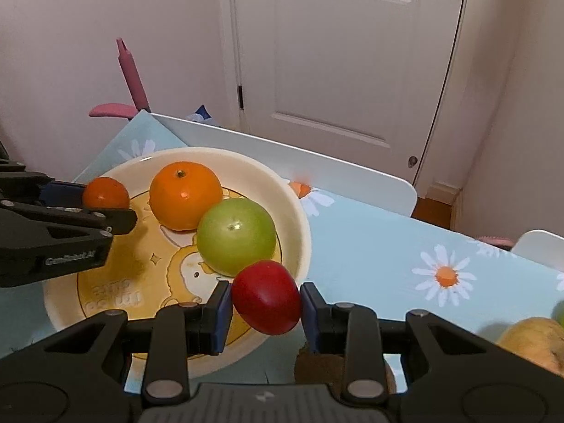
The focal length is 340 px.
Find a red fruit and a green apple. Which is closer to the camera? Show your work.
Red fruit: at (265, 294), depth: about 12.7 cm
Green apple: at (237, 234), depth: about 20.8 cm
Compare the depths: 12.7 < 20.8
Closer to the camera: red fruit
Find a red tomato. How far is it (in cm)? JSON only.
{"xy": [104, 192], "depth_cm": 21.5}
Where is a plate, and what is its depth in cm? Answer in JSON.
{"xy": [155, 267], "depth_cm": 24.8}
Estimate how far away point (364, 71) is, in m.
1.040
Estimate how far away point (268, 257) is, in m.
0.224
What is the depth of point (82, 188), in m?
0.219
